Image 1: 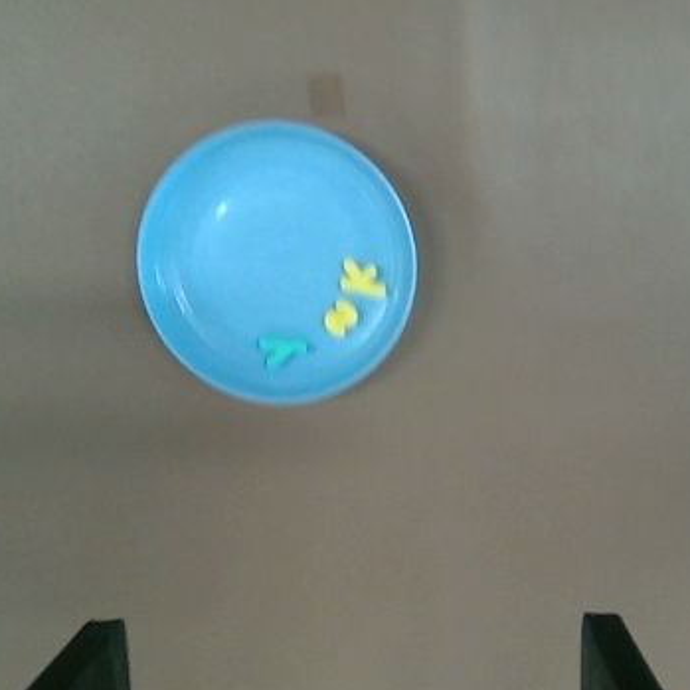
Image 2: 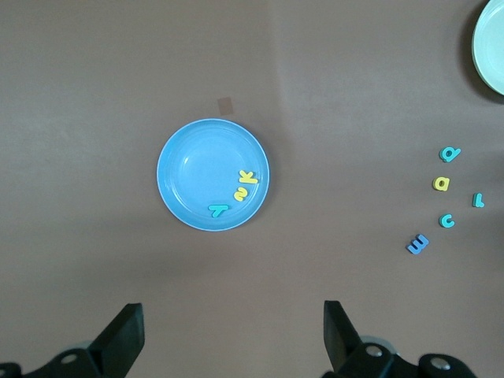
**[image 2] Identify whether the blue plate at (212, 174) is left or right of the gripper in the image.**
Left

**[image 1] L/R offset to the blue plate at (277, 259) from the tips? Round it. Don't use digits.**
Nine centimetres left

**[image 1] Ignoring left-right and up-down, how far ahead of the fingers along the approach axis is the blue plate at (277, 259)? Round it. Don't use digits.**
Forty centimetres

